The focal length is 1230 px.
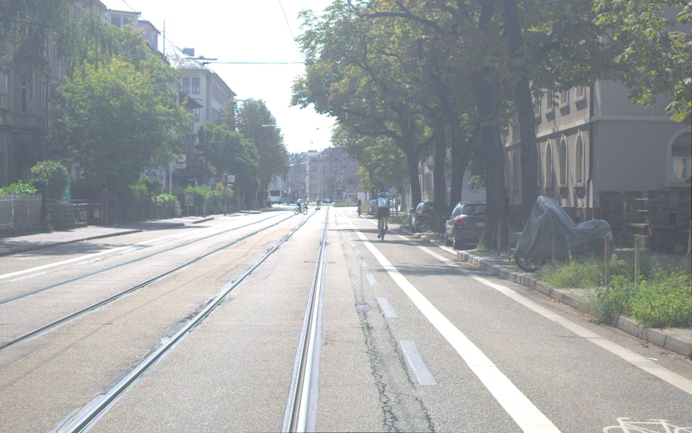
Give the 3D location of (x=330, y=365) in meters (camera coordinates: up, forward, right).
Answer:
(-1.41, 11.46, -0.12)

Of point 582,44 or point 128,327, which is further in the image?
point 582,44

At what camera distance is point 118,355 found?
472 inches

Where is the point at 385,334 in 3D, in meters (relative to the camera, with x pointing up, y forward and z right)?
(-1.39, 14.11, 0.48)

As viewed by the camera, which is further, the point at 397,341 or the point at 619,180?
the point at 619,180

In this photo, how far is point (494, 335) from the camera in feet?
47.3

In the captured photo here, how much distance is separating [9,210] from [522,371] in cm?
3385

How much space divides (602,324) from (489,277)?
955cm

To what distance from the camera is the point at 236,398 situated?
9453 millimetres

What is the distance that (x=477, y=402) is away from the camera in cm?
948

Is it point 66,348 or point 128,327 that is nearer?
point 66,348

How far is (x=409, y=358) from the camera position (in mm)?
11838

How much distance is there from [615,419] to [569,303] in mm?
10643

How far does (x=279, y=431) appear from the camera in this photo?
26.8ft

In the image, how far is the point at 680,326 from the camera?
14.2 meters

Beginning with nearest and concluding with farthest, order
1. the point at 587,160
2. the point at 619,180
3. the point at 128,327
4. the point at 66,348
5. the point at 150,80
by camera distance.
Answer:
the point at 66,348 → the point at 128,327 → the point at 619,180 → the point at 587,160 → the point at 150,80

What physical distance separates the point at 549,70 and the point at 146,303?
17.0 m

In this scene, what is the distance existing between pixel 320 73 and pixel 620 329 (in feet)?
162

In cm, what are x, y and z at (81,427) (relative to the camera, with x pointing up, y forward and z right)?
(-143, 826, -176)

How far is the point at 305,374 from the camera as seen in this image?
10.8 metres

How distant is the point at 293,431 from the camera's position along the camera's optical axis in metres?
8.09

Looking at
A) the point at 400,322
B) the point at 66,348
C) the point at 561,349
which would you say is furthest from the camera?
the point at 400,322

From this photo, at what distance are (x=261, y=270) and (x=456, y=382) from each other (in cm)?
1624
